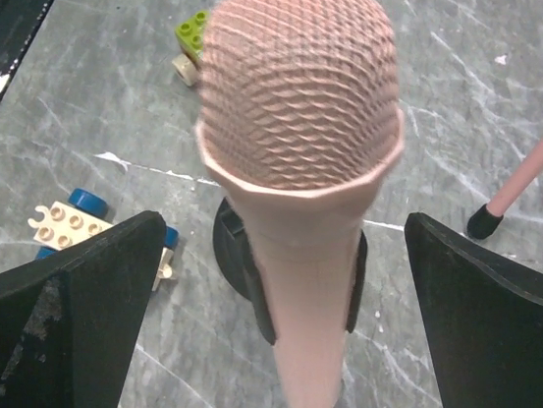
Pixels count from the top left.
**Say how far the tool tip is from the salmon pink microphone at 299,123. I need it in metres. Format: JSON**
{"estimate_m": 0.074}

